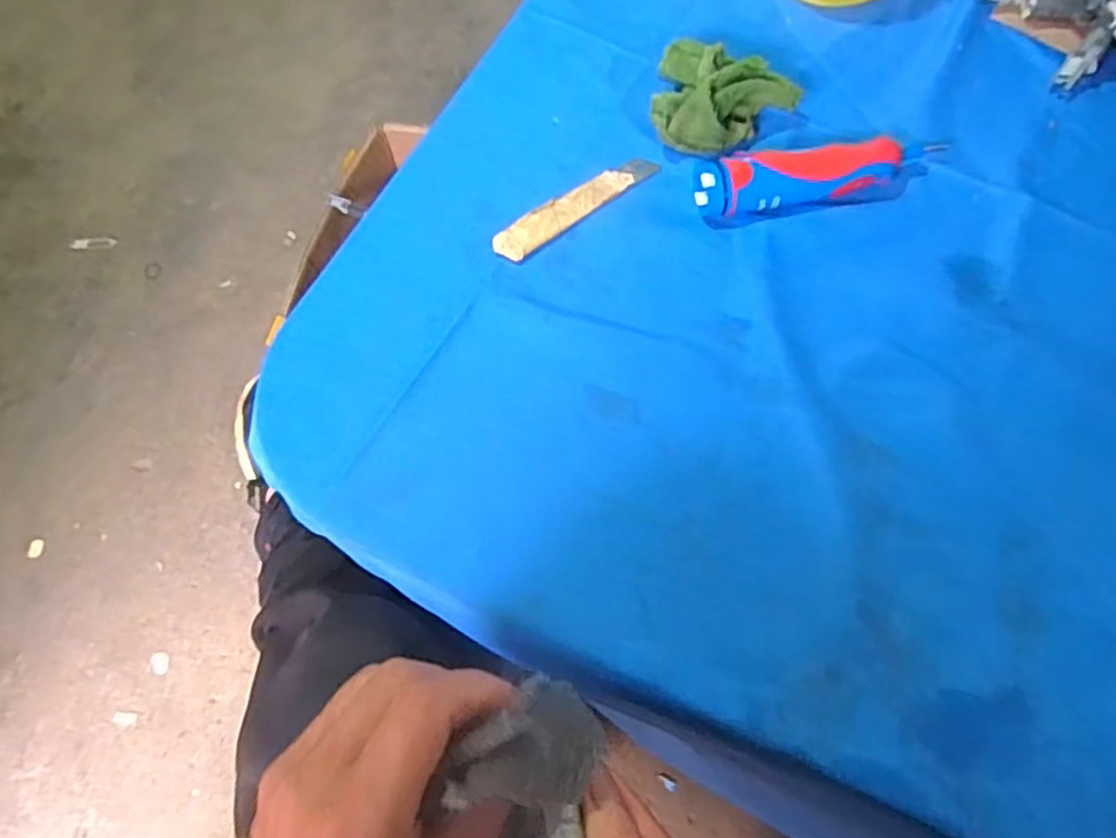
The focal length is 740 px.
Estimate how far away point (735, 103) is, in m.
0.458
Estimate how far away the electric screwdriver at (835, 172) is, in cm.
45.5
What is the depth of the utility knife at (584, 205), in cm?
46.8
